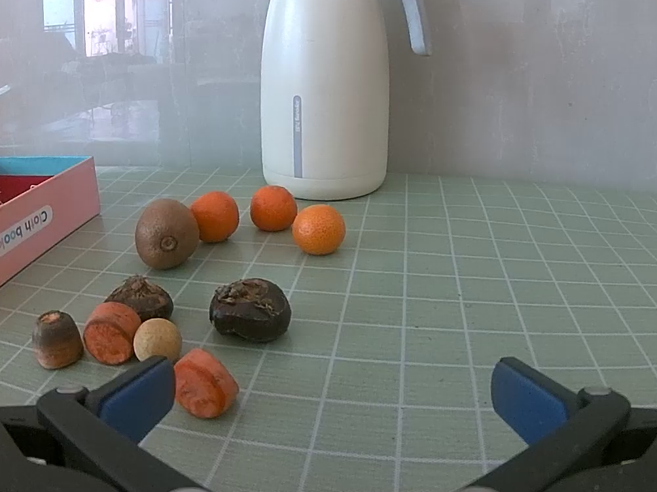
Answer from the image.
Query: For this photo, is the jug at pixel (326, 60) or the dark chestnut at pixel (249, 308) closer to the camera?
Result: The dark chestnut is the nearer one.
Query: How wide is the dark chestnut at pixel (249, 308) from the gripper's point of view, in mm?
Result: The dark chestnut at pixel (249, 308): about 45 millimetres.
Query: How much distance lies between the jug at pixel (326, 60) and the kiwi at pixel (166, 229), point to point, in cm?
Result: Just about 21.6 centimetres.
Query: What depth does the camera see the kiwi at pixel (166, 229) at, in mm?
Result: It's 329 millimetres away.
